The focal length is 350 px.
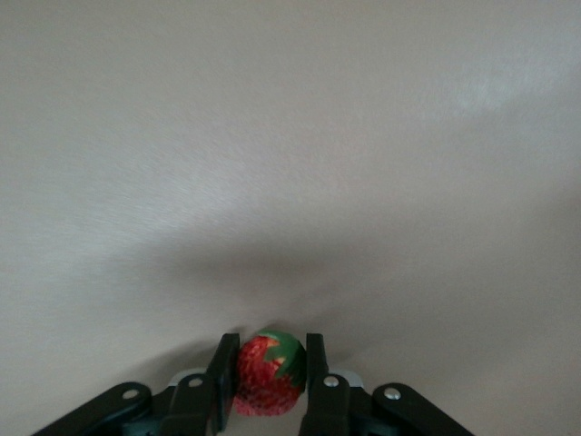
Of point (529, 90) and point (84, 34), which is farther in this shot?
point (529, 90)

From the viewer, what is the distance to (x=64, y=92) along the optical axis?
16.0cm

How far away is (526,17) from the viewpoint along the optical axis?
203 mm

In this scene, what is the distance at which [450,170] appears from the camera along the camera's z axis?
0.191m

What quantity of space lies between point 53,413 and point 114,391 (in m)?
0.073

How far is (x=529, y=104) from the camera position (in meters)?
0.201

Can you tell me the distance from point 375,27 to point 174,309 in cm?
17.7

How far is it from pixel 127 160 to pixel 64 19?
0.232 ft

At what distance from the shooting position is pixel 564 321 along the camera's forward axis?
7.84 inches

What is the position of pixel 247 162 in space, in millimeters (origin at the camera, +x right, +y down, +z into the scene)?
(-22, -29, 172)

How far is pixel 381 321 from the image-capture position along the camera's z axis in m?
0.180

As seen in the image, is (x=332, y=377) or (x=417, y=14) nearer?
(x=332, y=377)

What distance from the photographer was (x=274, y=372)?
0.444ft

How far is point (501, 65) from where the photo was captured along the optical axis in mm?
199

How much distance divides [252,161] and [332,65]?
66 millimetres

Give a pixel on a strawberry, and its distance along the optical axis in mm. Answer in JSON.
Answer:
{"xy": [268, 373], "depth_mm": 135}

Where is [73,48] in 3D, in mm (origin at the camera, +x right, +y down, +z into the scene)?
(-102, -80, 161)

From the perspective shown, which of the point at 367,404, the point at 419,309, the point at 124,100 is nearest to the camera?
the point at 367,404
